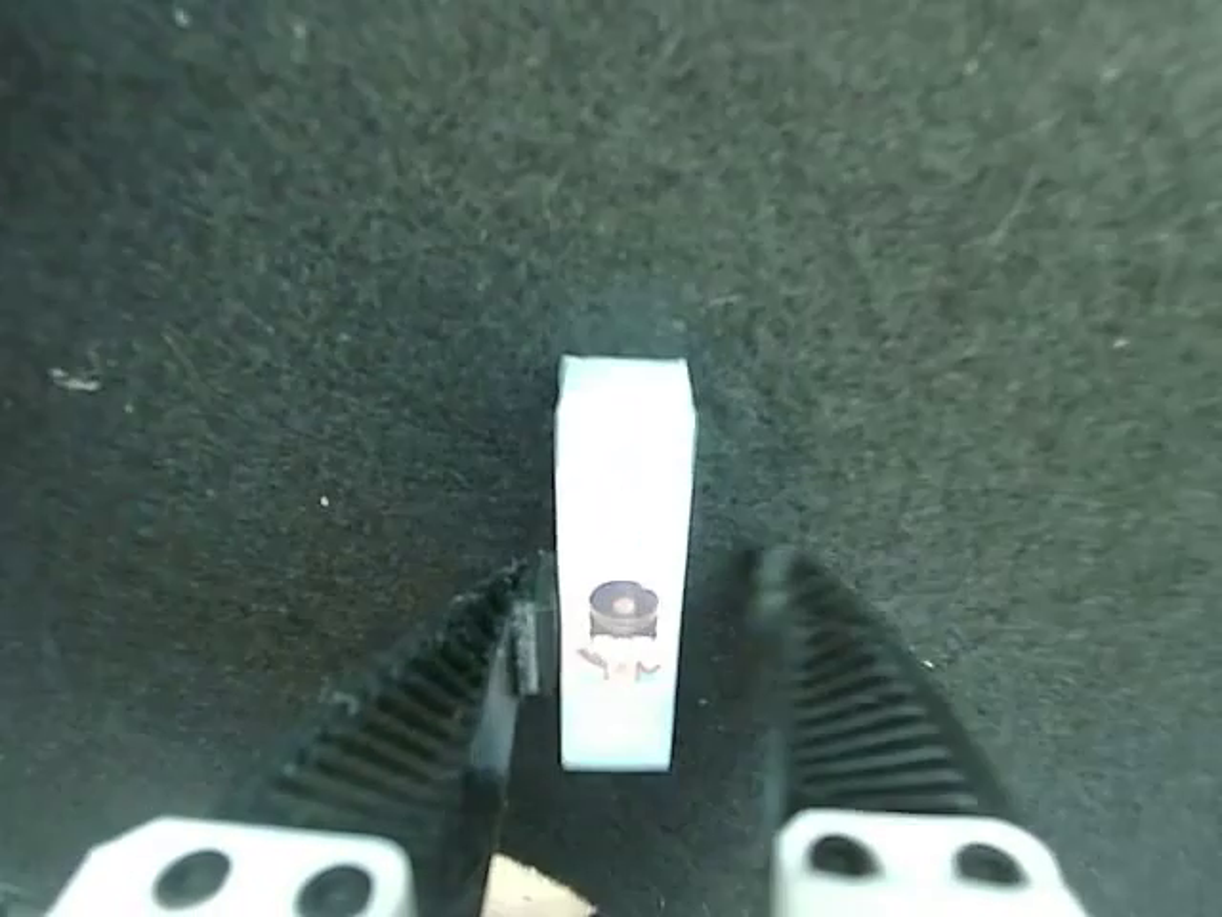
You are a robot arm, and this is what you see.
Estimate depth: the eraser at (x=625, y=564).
110 millimeters.
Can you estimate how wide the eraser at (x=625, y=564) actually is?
17 millimeters.
